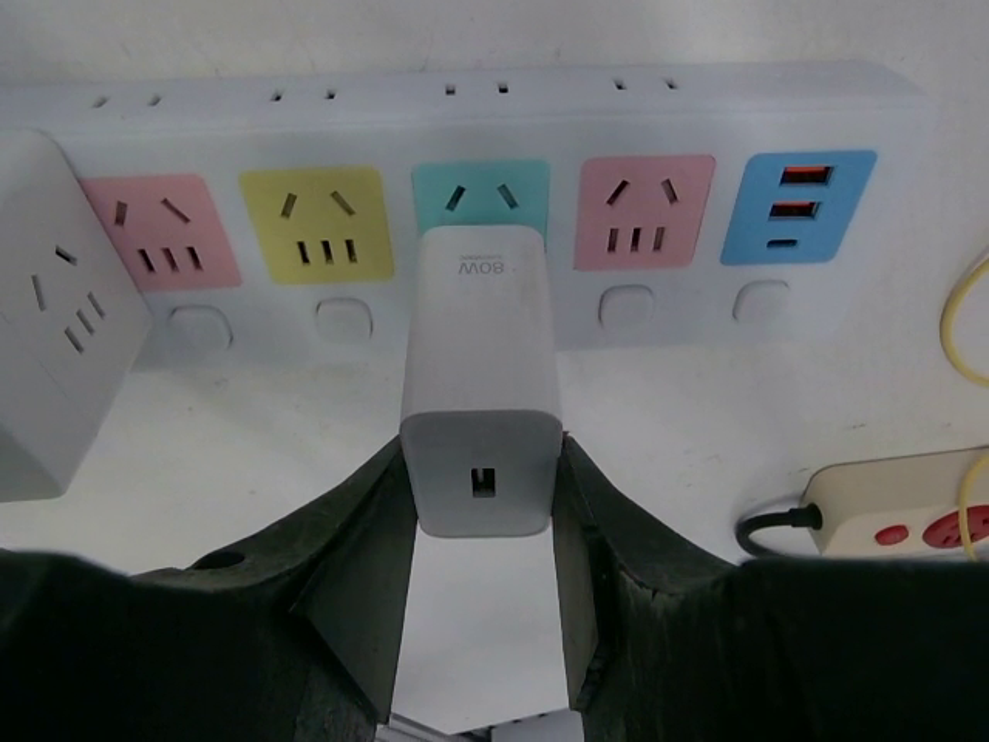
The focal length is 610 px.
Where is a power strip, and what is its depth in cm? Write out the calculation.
Position in the image: (708, 201)
Edge pixels: (105, 226), (895, 201)
Span in the image = sqrt((895 - 105)^2 + (226 - 201)^2) = 790 px
Physical span: about 20.1 cm
Distance = focal length * physical span / span in the image = 610 * 20.1 / 790 = 15.5 cm
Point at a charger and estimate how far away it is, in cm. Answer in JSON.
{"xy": [482, 428], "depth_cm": 12.0}
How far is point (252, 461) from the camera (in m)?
0.269
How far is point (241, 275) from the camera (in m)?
0.163
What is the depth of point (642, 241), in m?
0.160
